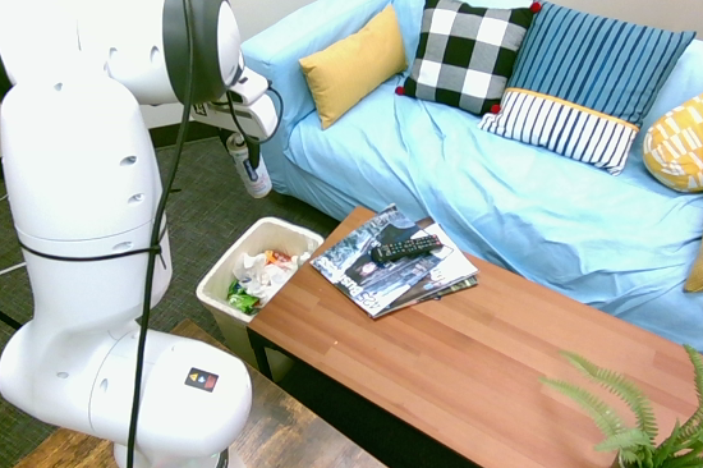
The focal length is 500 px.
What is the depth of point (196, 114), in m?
1.01
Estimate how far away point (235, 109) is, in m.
0.94
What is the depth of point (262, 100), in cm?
91.1
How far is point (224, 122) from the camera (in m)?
0.98
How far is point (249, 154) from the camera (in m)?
1.02
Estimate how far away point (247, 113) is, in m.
0.93
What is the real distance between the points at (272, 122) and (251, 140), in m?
0.08
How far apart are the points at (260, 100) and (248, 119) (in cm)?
4.7
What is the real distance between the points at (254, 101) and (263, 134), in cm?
6.7
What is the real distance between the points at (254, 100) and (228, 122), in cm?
10.5
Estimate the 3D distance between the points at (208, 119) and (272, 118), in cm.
15.2
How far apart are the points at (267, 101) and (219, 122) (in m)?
0.13
